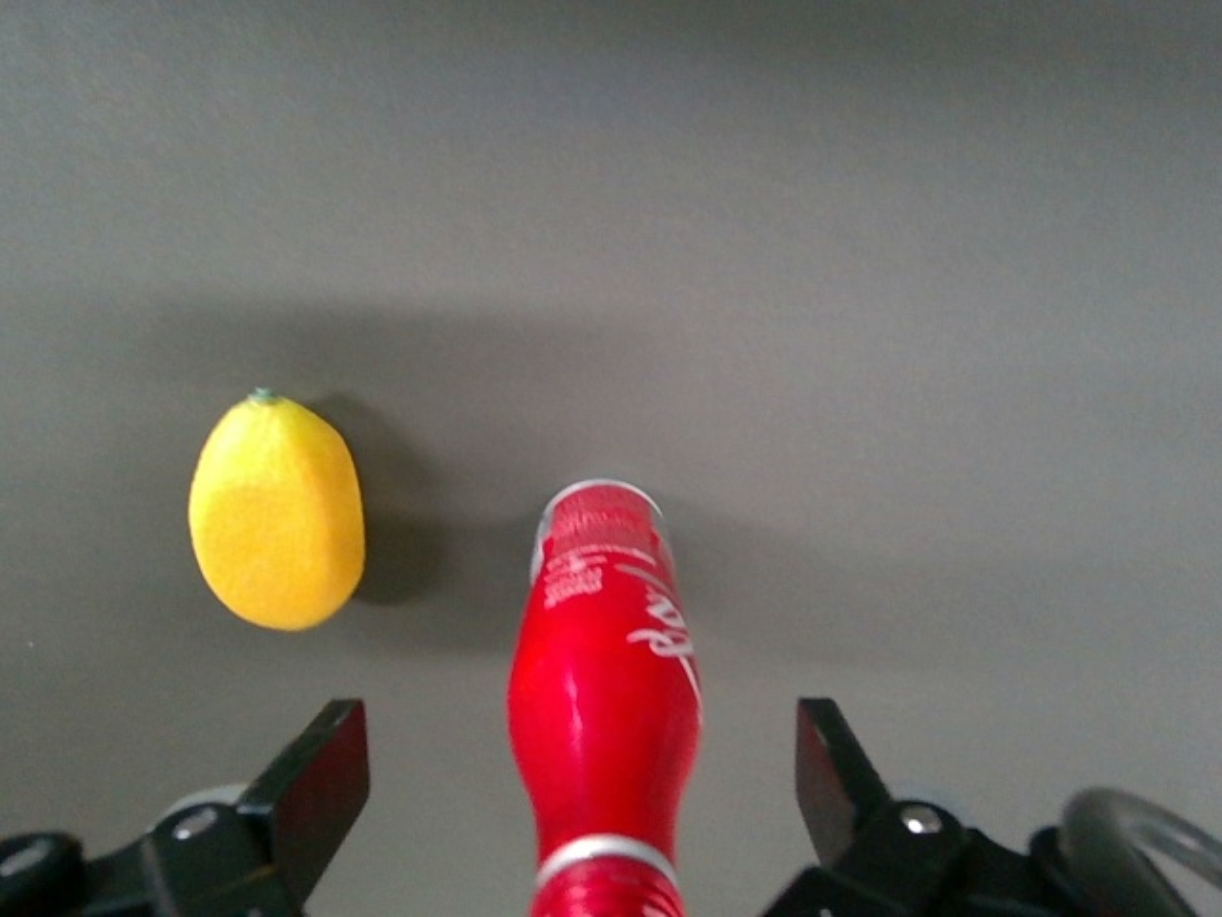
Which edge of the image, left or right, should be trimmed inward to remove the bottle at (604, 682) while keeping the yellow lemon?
Right

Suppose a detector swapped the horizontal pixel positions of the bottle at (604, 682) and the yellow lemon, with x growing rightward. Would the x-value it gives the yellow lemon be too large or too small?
Too large

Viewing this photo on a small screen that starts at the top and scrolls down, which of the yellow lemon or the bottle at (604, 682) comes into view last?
The bottle

